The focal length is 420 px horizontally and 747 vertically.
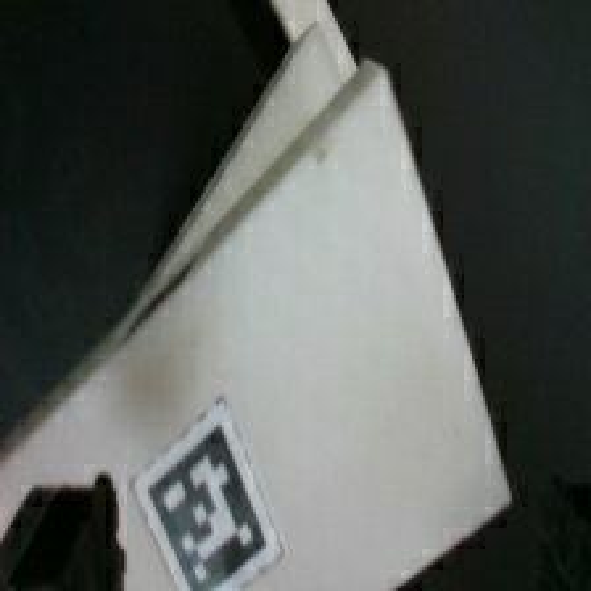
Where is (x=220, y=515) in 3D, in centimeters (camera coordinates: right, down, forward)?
(-1.8, 2.9, 9.4)

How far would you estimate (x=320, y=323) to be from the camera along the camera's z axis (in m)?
0.087

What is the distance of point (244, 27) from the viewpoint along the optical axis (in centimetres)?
24.0

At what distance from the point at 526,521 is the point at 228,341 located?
0.978 feet

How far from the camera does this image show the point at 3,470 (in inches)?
3.67

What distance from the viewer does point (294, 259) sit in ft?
0.278

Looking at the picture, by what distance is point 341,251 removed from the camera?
3.31 inches

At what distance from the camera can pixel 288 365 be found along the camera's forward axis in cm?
8.8

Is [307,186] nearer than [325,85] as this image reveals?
Yes

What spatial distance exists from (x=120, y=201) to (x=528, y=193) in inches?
10.04

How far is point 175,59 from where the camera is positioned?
0.240 metres

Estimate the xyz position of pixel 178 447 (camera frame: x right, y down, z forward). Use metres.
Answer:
(-0.027, 0.019, 0.092)

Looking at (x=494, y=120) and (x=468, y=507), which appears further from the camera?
(x=494, y=120)

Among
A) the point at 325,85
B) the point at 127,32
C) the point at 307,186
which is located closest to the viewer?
the point at 307,186

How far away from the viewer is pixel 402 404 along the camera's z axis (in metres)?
0.089

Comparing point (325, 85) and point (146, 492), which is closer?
point (146, 492)

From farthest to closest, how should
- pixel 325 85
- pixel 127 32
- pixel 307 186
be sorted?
1. pixel 127 32
2. pixel 325 85
3. pixel 307 186

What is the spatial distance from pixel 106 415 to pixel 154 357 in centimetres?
1.3

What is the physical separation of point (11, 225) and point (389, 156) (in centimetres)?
25.3

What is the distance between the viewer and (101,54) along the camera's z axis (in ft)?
0.777

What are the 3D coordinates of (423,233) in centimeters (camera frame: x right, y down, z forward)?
(2.4, -0.6, 8.2)

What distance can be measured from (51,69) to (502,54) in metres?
0.264
